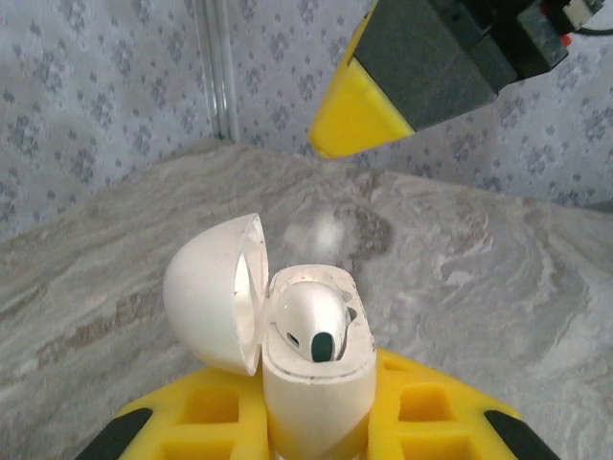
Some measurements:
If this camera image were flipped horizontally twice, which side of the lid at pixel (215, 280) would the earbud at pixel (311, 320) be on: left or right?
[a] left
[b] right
b
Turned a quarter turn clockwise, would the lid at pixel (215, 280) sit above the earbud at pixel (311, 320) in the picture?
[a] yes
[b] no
a
